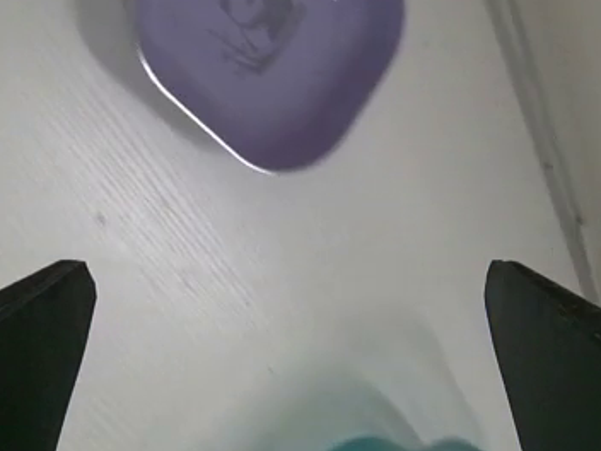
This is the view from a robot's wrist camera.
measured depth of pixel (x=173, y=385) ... 375 millimetres
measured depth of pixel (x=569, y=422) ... 106 millimetres
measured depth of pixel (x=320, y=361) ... 434 millimetres
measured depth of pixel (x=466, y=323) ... 512 millimetres
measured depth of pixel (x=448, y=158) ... 460 millimetres
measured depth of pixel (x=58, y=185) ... 313 millimetres
